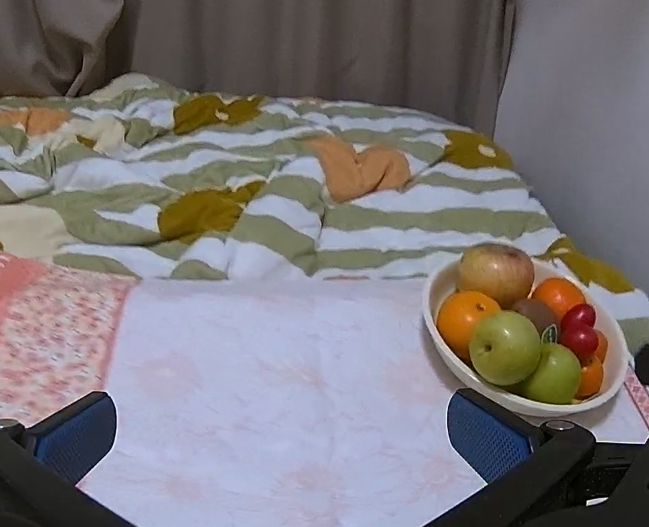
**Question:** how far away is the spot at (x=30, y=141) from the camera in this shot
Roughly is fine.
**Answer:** approx. 97 cm

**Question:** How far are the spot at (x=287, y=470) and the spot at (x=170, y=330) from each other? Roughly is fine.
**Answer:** approx. 16 cm

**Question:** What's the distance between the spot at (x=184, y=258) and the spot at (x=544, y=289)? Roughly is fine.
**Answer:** approx. 49 cm

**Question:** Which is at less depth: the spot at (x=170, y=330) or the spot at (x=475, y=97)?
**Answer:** the spot at (x=170, y=330)

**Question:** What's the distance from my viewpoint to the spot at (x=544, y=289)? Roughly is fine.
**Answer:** approx. 45 cm

